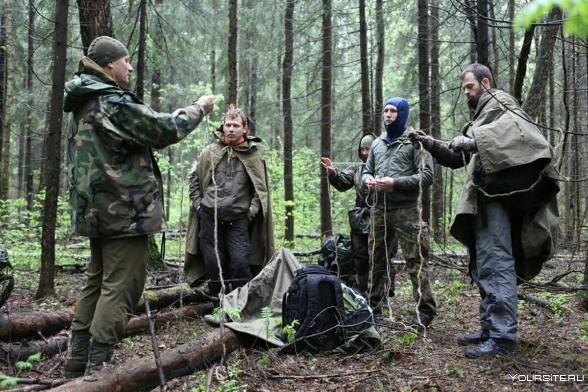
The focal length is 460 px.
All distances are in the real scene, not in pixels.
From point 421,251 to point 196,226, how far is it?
2601mm

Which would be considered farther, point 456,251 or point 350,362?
point 456,251

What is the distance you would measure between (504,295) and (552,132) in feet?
51.3

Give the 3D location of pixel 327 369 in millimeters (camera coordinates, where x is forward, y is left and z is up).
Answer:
(3609, -257, -1346)

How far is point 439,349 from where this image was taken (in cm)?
402

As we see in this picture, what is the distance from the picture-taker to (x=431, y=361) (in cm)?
368

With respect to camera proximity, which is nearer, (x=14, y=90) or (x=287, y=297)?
(x=287, y=297)

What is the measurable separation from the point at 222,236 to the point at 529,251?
313 cm

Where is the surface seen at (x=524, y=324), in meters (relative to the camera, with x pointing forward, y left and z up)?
(4.80, -2.38, -1.32)

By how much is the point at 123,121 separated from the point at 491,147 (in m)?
2.73

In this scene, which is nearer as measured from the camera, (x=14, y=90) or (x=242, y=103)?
(x=14, y=90)

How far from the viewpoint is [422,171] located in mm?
4473

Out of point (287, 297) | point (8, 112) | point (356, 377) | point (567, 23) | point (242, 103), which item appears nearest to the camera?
point (567, 23)

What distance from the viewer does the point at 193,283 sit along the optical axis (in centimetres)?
556

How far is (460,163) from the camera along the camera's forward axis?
423 cm

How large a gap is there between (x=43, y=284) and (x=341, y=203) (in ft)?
59.5

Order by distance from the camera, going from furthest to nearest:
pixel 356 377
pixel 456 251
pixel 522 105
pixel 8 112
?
pixel 8 112 > pixel 456 251 > pixel 522 105 > pixel 356 377

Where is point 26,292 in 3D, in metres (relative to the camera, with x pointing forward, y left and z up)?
(5.91, 3.41, -1.22)

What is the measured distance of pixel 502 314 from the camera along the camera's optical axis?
11.9 ft

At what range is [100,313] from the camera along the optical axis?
10.5 feet

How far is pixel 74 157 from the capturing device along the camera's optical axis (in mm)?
3346

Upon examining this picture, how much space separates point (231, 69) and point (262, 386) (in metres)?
7.26

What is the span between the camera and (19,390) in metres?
2.63
